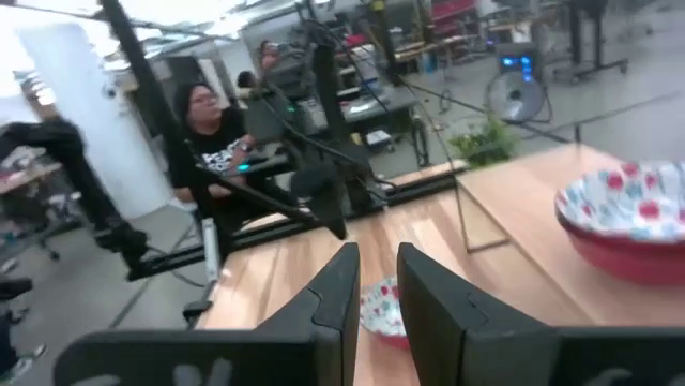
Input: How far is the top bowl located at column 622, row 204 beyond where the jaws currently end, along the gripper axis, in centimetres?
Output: ~19.7 cm
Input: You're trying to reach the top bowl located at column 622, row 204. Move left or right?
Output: right
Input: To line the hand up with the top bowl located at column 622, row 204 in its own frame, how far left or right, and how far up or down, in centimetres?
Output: 24.5 cm right and 6.3 cm down
